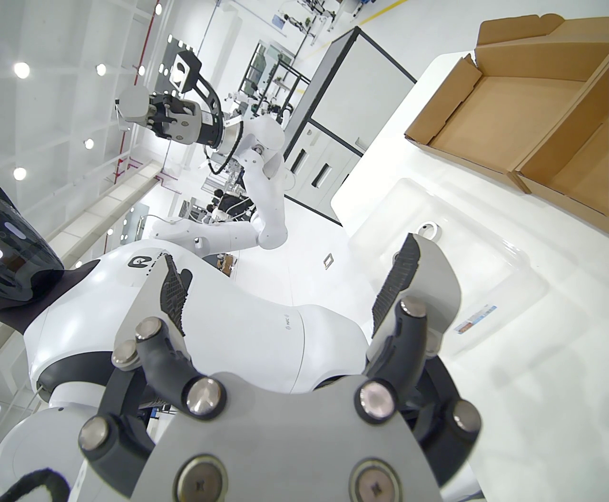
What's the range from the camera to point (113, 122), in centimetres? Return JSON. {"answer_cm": 432.3}
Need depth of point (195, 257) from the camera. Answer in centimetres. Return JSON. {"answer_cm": 47.5}
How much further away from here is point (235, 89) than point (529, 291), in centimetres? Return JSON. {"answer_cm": 421.1}
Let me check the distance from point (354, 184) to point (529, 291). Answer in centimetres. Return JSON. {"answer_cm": 63.5}
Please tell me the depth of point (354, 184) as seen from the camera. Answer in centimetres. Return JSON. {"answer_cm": 84.6}
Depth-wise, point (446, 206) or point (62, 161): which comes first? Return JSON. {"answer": "point (446, 206)"}
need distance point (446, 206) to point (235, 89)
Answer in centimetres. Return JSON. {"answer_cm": 528.3}
